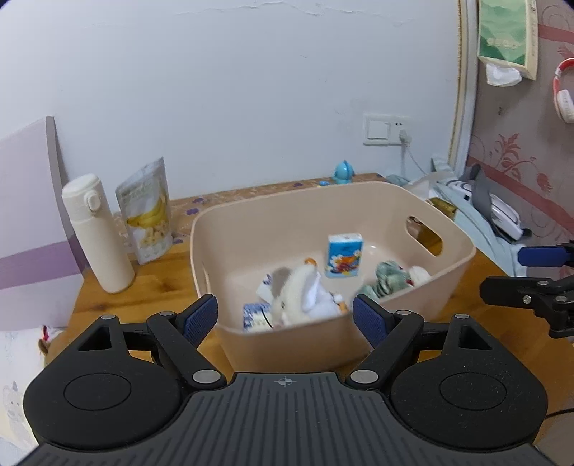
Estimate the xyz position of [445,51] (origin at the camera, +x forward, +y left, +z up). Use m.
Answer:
(0.591, -0.512, 0.588)

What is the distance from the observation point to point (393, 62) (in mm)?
583

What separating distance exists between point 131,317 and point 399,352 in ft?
1.20

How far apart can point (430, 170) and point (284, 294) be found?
80.9cm

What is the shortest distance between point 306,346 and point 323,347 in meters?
0.02

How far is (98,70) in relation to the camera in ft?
1.30

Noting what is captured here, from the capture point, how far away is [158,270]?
407mm

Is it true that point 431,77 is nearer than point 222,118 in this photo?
No

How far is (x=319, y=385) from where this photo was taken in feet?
0.19

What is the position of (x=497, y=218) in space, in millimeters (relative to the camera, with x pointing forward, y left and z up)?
(528, -543, 43)

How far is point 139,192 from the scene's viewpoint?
37.0 cm

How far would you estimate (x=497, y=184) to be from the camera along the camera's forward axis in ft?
2.16

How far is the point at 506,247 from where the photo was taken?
0.52 m

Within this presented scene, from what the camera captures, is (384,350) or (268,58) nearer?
(384,350)

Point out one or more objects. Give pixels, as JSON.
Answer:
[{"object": "bin", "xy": [452, 265]}]

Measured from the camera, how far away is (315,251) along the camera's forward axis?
1.359 ft

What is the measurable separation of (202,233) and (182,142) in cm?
34.8

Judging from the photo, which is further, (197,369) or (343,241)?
(343,241)
